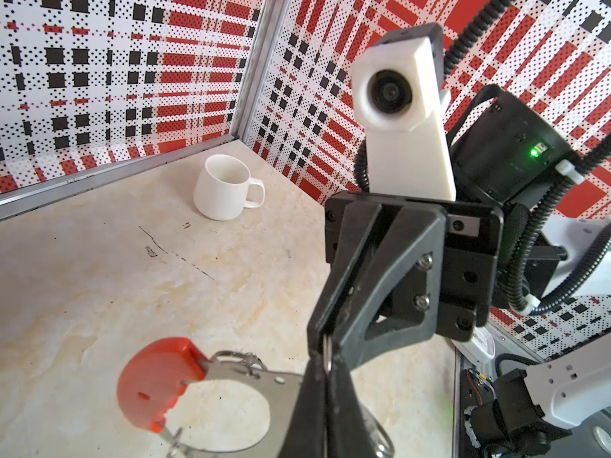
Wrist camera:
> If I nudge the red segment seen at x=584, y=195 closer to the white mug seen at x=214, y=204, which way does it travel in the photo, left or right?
Left.
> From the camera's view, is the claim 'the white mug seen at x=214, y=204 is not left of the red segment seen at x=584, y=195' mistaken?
Yes.
